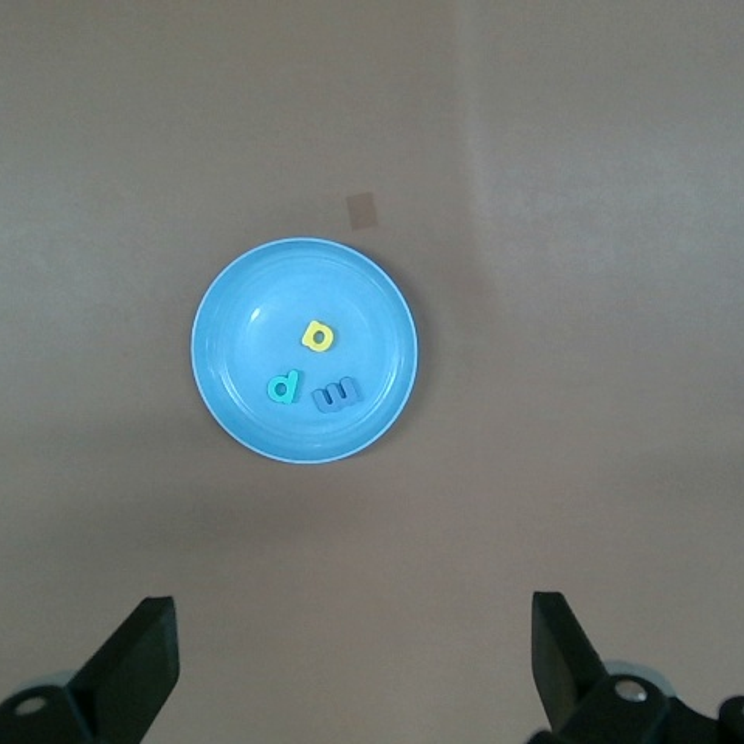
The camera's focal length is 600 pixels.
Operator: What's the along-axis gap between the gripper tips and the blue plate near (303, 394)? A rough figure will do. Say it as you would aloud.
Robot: fifteen inches
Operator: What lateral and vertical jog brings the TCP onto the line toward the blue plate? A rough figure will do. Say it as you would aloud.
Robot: three inches to the left and one inch up
